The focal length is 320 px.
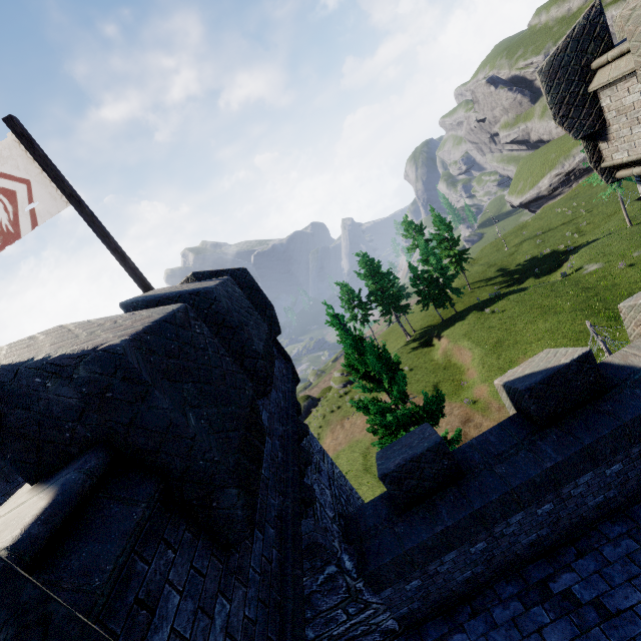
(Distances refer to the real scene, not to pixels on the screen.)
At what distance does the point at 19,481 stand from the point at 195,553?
878 centimetres

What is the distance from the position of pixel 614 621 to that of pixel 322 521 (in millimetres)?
4449

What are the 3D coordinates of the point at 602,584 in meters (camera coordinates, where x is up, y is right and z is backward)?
(-4.15, 4.43, -5.04)

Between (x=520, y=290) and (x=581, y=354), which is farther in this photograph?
(x=520, y=290)

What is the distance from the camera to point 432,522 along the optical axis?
220 inches

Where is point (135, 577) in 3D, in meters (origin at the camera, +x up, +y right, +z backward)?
(-1.47, -1.06, -1.83)

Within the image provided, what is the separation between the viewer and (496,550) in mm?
5641

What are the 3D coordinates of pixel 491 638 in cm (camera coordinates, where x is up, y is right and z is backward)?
(-519, 278, -523)

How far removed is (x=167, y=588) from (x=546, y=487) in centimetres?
595

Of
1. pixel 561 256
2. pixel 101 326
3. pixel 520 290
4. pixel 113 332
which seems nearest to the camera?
pixel 113 332

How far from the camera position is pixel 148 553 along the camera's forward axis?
1982 millimetres

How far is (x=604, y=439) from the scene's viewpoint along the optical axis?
5238 mm

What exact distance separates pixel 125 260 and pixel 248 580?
232 inches

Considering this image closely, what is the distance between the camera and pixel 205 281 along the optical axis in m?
5.36

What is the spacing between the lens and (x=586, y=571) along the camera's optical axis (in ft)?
17.2

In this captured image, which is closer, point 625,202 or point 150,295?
point 150,295

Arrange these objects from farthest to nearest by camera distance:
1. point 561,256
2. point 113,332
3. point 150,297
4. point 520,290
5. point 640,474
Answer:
point 561,256
point 520,290
point 640,474
point 150,297
point 113,332

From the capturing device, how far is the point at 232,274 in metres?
7.33

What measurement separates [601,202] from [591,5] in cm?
5352

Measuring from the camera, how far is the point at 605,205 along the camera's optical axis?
4416cm

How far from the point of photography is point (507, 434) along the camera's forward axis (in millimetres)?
6207

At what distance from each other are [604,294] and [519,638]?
100 ft

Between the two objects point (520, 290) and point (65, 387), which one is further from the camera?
point (520, 290)
